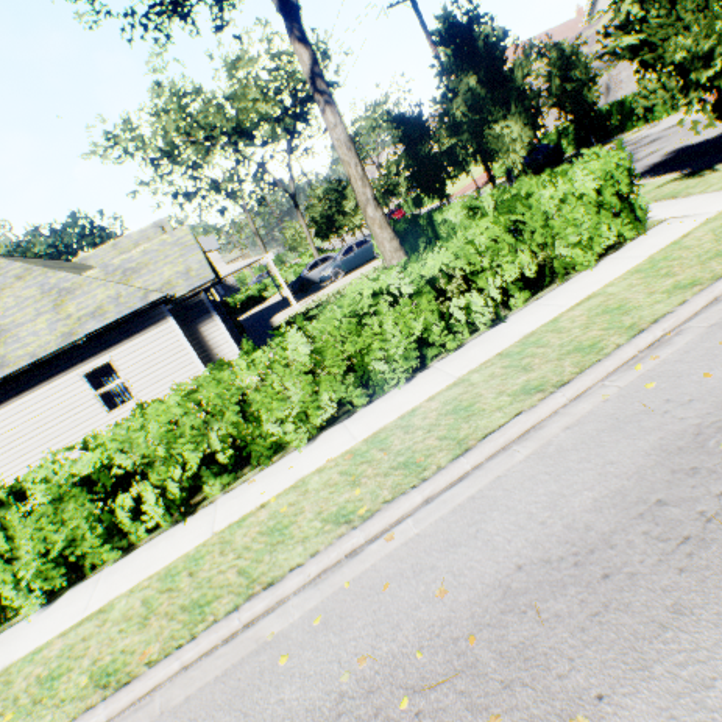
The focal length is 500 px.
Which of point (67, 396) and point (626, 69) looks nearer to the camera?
point (67, 396)

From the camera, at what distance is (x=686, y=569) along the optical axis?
313 cm

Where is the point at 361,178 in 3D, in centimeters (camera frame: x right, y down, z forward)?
(5, -535, 1419)

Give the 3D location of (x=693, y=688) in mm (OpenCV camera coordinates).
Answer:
(1738, 1693, 2589)

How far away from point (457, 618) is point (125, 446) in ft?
18.9

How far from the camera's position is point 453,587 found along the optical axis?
4115 millimetres

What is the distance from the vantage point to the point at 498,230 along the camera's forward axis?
28.0 feet

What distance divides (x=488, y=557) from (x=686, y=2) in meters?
10.4

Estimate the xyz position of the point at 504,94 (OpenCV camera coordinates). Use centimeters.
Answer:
(480, -890, 1552)

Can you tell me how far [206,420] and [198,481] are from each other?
1.40 metres

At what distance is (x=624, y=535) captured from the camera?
362 centimetres

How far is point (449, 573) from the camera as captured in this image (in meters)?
4.27

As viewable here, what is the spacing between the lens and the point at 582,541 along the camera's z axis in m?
3.78

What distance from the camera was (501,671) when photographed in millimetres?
3274

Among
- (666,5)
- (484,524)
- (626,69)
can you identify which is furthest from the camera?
(626,69)

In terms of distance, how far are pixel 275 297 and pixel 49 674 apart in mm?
39455

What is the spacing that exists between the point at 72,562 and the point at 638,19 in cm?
1465

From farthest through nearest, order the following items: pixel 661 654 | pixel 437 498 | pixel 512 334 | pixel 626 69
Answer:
1. pixel 626 69
2. pixel 512 334
3. pixel 437 498
4. pixel 661 654

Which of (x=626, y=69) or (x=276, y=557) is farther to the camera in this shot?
(x=626, y=69)

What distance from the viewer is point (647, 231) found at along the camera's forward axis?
910 cm

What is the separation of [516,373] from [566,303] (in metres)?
2.19

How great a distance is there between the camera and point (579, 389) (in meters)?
5.57
